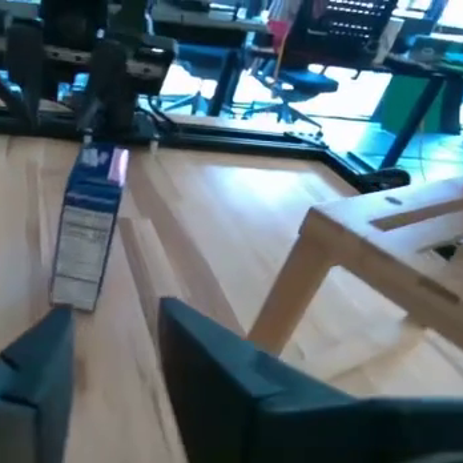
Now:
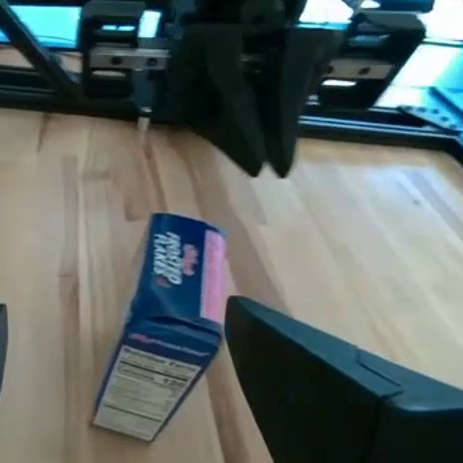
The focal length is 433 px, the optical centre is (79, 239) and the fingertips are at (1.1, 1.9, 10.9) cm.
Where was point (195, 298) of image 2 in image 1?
[106, 171]
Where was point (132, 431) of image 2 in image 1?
[78, 302]
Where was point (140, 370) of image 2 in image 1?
[77, 228]
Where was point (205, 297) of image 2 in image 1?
[112, 168]
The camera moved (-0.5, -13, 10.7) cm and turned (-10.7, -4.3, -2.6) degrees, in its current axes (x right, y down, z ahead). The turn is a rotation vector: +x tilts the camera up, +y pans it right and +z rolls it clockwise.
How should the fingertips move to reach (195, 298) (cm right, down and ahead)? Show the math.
In image 1: (106, 171)
Lens distortion: small
Corrected for the turn = (106, 171) rotated by (10.7, 4.3, 2.6) degrees = (146, 86)
Disparity in y = 86 - 298 = -212 px
Pixels from centre = 86 - 239 = -153 px
Depth = (focal length * move down - pixels from centre * move ahead) / disparity = (433 * (-13) - (-153) * 10.7) / (-212) = (-5629 - (-1637.1)) / (-212) = -3991.9 / (-212) = 18.8 cm
Right of the camera = (x - centre x) * depth / focal length = (195 - 79) * 18.8 / 433 = 5.0 cm
Down from the camera = (y - centre y) * depth / focal length = (298 - 239) * 18.8 / 433 = 2.6 cm
From the fingertips = (right, down, depth) - fingertips = (5.0, 2.6, 18.8) - (1.1, 1.9, 10.9) = (3.9, 0.7, 7.9) cm
Between the fingers? no
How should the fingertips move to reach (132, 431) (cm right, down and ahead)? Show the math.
In image 1: (78, 302)
Lens distortion: small
Corrected for the turn = (78, 302) rotated by (10.7, 4.3, 2.6) degrees = (109, 221)
Disparity in y = 221 - 431 = -210 px
Pixels from centre = 221 - 239 = -18 px
Depth = (focal length * move down - pixels from centre * move ahead) / disparity = (433 * (-13) - (-18) * 10.7) / (-210) = (-5629 - (-192.6)) / (-210) = -5436.4 / (-210) = 25.9 cm
Right of the camera = (x - centre x) * depth / focal length = (132 - 79) * 25.9 / 433 = 3.2 cm
Down from the camera = (y - centre y) * depth / focal length = (431 - 239) * 25.9 / 433 = 11.5 cm
From the fingertips = (right, down, depth) - fingertips = (3.2, 11.5, 25.9) - (1.1, 1.9, 10.9) = (2.1, 9.6, 15.0) cm
Between the fingers? no
